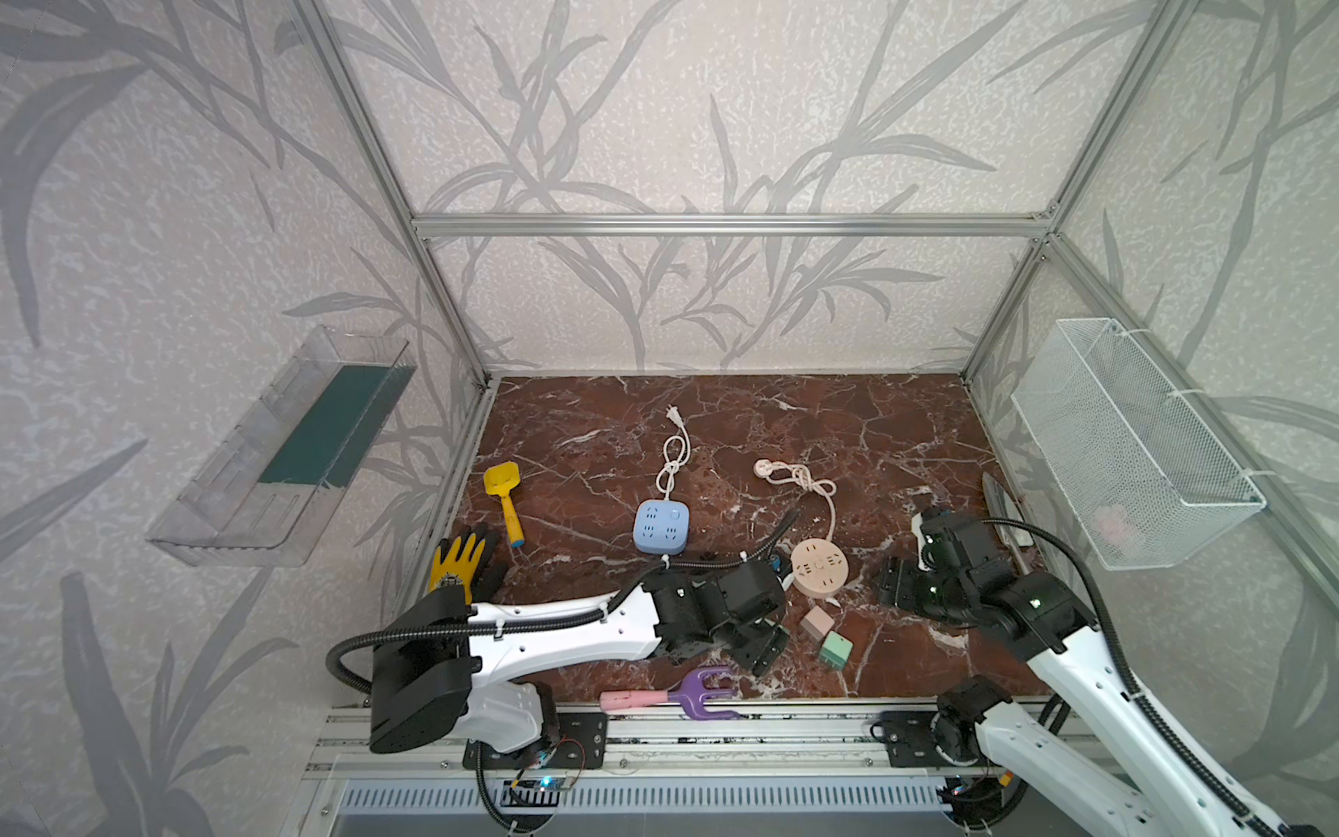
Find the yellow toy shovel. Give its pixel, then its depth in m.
(500, 479), 1.028 m
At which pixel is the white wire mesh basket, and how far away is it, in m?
(1137, 496), 0.782 m
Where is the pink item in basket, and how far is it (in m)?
(1109, 519), 0.761 m
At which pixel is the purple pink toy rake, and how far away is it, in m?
(692, 693), 0.782 m
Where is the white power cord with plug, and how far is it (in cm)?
(676, 448), 109.6 cm
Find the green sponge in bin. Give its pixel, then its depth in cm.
(339, 430), 65.2 cm
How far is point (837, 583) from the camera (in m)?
0.88
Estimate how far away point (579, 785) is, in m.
0.72
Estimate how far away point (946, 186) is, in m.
0.94
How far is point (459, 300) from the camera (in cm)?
111.3
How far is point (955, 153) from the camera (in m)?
0.90
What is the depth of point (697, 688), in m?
0.79
